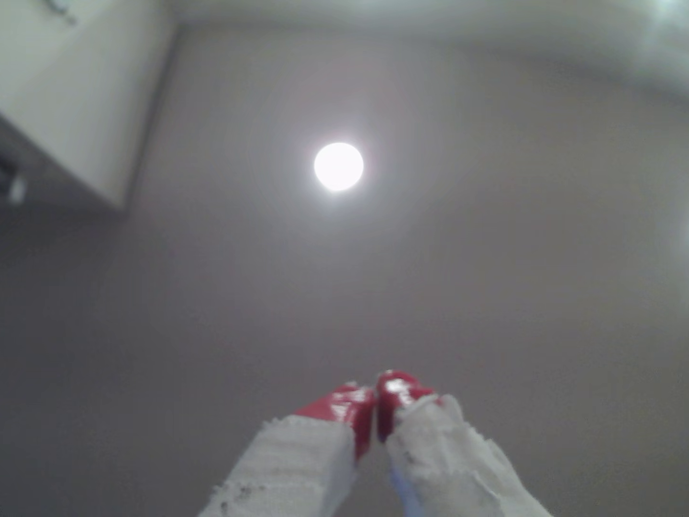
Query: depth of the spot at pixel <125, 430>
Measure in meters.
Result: 1.16m
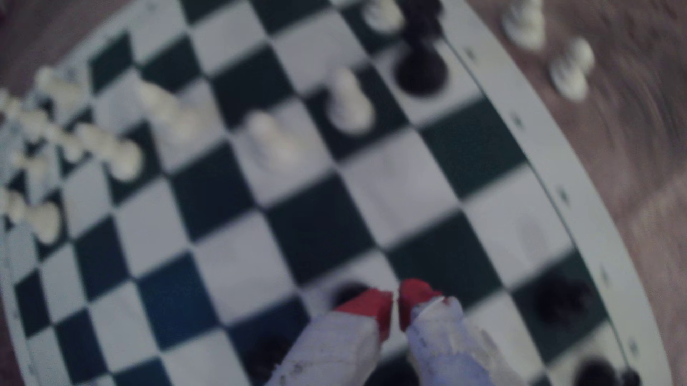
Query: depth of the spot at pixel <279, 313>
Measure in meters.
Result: 0.17m
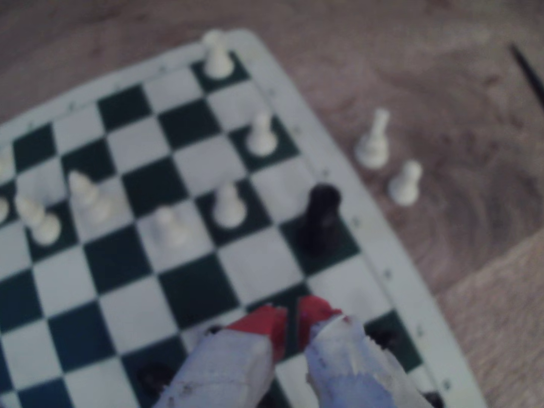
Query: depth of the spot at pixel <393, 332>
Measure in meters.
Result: 0.21m
